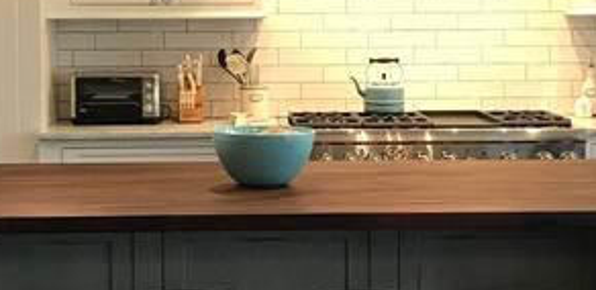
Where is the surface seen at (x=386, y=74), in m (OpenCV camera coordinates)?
(0.39, -0.31, 5.61)

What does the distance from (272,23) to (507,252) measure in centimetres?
253

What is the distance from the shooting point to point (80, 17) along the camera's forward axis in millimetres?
5329

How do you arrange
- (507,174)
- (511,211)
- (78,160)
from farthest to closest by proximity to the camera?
(78,160) > (507,174) > (511,211)

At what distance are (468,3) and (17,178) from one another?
2.76 m

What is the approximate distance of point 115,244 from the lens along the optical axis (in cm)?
330

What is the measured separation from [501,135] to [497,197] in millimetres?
1928

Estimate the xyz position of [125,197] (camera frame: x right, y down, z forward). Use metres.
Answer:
(-0.43, 0.13, 3.16)

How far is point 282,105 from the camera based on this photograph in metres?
5.73

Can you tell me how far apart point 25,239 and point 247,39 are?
256 centimetres

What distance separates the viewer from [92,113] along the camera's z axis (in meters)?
5.37

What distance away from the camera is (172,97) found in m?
5.71

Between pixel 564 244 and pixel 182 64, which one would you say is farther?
pixel 182 64

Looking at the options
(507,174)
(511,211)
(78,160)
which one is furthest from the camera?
(78,160)

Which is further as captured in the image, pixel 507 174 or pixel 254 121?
pixel 254 121

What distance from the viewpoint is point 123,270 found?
332cm

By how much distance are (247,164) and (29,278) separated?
64cm

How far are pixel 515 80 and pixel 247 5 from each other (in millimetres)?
1288

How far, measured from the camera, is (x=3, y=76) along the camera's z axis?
17.1 ft

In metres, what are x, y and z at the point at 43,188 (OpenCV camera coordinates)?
(-0.66, 0.11, 3.32)

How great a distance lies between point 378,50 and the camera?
18.7 ft

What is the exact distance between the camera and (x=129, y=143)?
5129 millimetres
